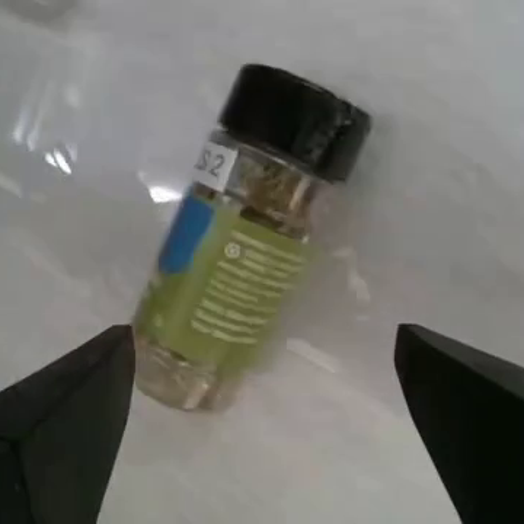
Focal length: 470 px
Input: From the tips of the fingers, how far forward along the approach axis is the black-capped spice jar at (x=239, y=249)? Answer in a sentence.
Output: The along-axis distance from the fingertips to the black-capped spice jar at (x=239, y=249) works out to 1.4 inches.
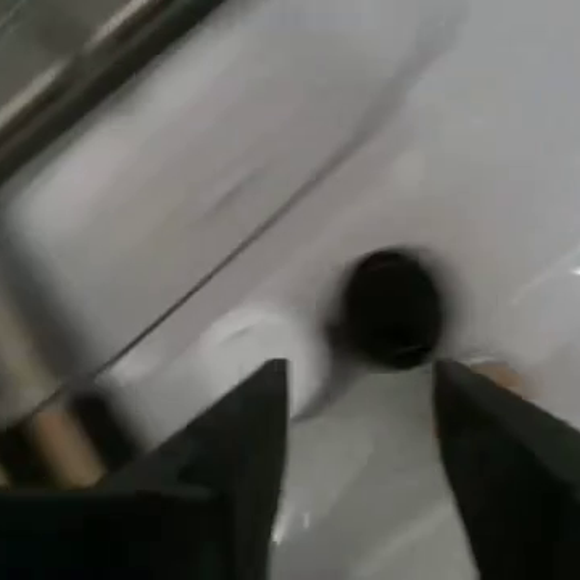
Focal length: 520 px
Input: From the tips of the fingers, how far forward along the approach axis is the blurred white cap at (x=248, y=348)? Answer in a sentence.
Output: The along-axis distance from the fingertips to the blurred white cap at (x=248, y=348) works out to 6.9 inches.
